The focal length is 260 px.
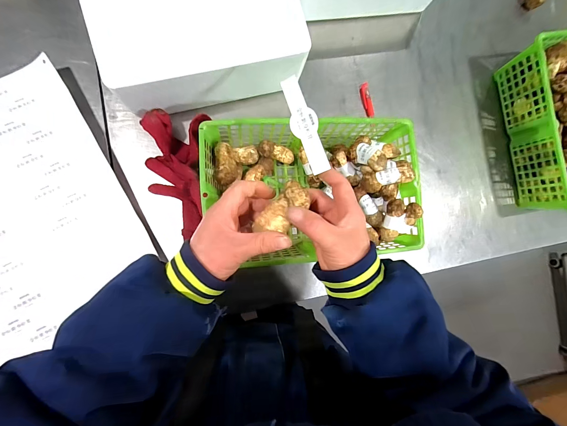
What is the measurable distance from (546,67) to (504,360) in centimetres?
145.4

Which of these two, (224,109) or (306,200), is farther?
(224,109)

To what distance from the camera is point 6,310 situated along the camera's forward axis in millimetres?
415

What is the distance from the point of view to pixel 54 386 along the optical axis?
197 mm

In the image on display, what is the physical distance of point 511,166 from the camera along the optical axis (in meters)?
0.573

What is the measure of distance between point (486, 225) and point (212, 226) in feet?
1.946

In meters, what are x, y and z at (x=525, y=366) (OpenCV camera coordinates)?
(1.197, 0.757, 1.309)

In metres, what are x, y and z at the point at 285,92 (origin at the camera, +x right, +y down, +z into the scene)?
(0.003, -0.146, 0.321)

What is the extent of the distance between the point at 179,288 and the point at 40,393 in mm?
120

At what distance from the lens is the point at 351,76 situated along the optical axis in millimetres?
529

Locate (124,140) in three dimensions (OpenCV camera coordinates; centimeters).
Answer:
(-29.1, -13.1, 48.4)

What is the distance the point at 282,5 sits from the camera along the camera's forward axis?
0.405m

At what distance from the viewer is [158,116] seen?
0.427 m

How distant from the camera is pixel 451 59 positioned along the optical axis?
0.559 meters

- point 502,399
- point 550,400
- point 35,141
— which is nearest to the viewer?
point 502,399

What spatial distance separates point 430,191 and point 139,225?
0.570 m

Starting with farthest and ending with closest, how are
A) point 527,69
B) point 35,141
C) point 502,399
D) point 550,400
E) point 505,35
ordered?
1. point 550,400
2. point 505,35
3. point 527,69
4. point 35,141
5. point 502,399

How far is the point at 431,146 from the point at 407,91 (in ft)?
0.404

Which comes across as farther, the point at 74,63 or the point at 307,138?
the point at 74,63

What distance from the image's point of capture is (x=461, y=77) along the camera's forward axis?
560mm

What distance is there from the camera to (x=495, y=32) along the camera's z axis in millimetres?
576

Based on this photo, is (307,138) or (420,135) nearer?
(307,138)

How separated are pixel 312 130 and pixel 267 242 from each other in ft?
0.463
